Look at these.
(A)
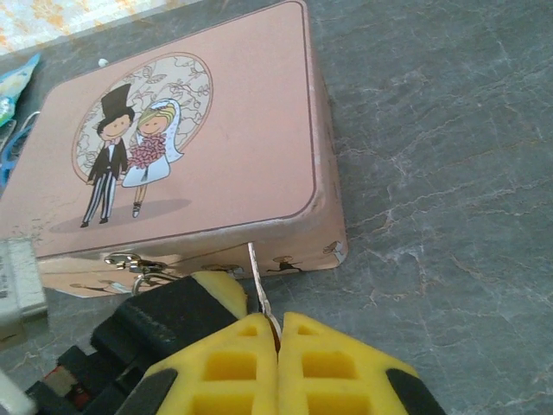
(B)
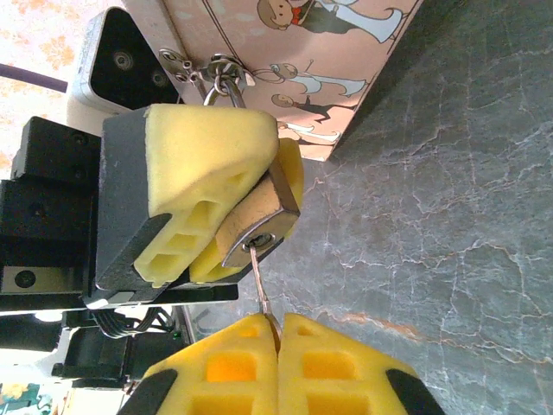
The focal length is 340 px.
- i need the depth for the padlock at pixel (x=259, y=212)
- 92 mm
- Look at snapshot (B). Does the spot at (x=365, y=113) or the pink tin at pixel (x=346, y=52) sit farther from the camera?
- the spot at (x=365, y=113)
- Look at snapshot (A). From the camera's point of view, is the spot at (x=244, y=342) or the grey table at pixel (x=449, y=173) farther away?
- the grey table at pixel (x=449, y=173)
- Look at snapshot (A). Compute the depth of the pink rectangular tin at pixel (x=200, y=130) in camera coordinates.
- 210 mm
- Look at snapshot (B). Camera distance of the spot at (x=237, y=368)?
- 73 mm
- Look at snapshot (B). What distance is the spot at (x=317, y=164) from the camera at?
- 257 mm
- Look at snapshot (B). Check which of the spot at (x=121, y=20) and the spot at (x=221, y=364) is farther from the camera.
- the spot at (x=121, y=20)
